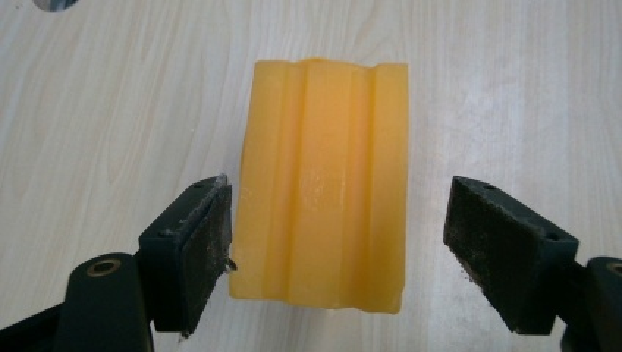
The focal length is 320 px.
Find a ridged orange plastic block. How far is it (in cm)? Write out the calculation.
Position in the image: (319, 254)
Edges: (316, 306), (327, 60)
Apparent span = √((327 - 316)² + (306 - 60)²) = 246 px
Real span ≈ 10.6 cm
Distance = focal length × real span / apparent span = 320 × 10.6 / 246 = 13.8 cm
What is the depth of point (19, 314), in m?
0.217
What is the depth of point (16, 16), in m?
0.266
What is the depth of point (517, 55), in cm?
22.9
